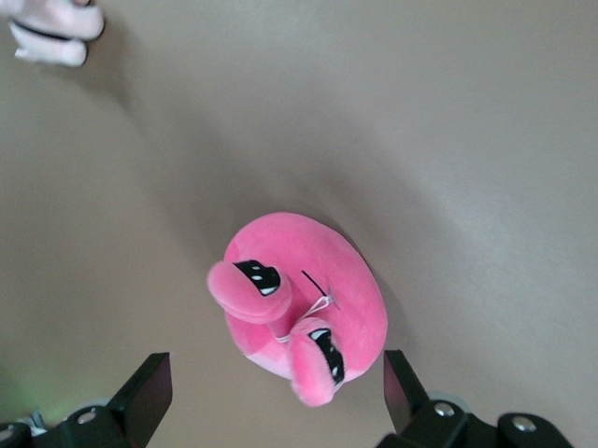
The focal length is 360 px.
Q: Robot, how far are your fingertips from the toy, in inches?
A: Measured at the fingertips, my distance to the toy is 5.3 inches.
